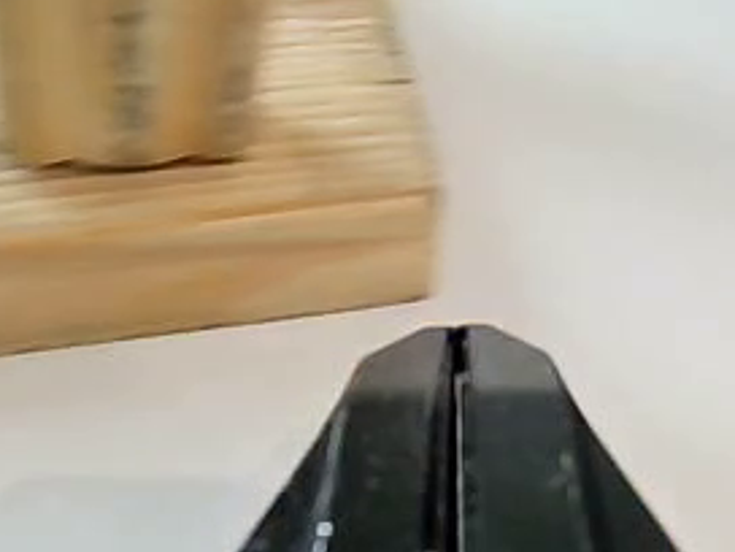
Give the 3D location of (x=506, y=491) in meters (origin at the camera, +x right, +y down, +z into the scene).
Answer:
(0.012, 0.018, 0.068)

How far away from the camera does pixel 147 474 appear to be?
123 millimetres

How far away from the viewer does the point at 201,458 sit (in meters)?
0.125

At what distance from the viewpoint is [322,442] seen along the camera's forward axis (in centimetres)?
7.6

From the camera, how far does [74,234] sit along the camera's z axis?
0.129 meters

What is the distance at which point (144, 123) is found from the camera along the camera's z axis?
13.0 cm

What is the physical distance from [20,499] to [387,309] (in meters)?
0.063

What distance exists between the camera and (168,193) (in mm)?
133

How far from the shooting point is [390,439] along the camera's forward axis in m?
0.075

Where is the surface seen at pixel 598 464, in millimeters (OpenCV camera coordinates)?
(20, 17, 70)

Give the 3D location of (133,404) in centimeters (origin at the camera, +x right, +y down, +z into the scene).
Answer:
(-3.5, 2.0, 13.1)

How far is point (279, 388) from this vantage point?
134mm

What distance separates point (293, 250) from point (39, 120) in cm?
4.1

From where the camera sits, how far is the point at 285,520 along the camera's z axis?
0.070 meters

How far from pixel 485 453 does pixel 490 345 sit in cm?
2.0

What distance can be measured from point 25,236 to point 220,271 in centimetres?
2.8
